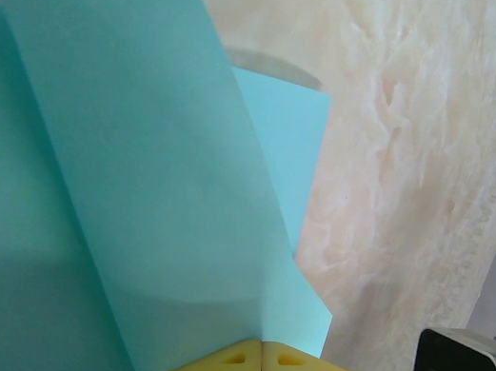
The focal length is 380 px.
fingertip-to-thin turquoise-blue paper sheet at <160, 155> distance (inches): 2
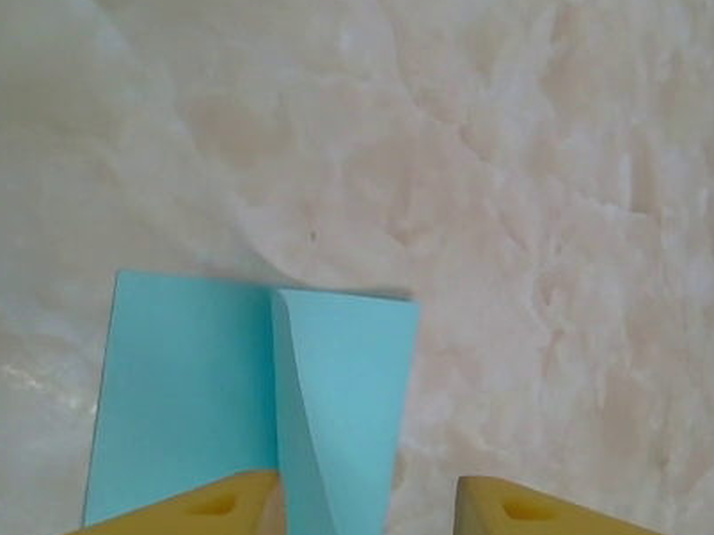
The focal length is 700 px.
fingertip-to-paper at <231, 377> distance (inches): 4
